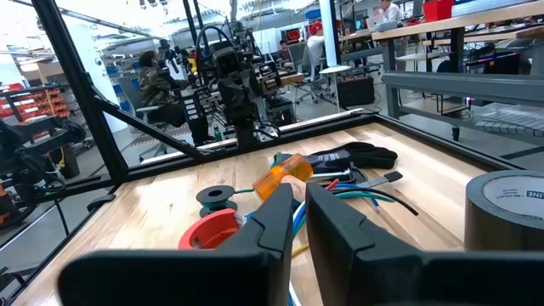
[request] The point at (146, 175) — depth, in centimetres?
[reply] 76.3 cm
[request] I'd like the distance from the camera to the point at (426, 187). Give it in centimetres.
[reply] 42.7 cm
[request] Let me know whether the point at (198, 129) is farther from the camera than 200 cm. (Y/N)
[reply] Y
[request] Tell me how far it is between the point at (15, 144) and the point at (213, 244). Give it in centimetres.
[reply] 70.1 cm
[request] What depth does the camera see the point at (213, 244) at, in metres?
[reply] 0.361 m
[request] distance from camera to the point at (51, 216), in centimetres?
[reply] 270.8 cm
